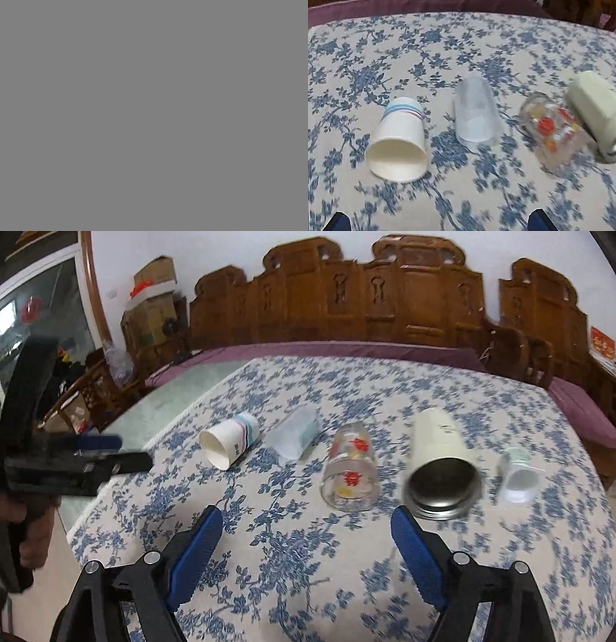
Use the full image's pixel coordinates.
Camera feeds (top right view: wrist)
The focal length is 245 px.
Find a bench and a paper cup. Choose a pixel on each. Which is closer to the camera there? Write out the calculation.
Bench: at (480, 2), depth ≈ 95.4 cm
Paper cup: at (399, 141), depth ≈ 24.4 cm
Comparison: 24.4 < 95.4
Closer to the camera: paper cup
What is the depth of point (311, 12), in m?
0.946
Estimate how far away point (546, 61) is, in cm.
46.4
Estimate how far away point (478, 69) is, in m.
0.428
